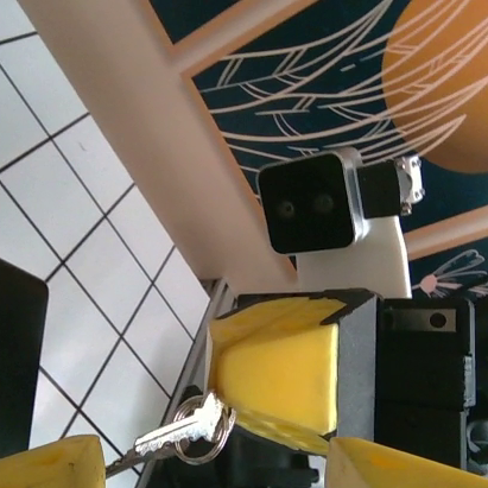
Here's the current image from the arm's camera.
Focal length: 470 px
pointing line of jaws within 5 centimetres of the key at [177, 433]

Yes.

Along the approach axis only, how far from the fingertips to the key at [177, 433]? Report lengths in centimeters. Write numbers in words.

Three centimetres.

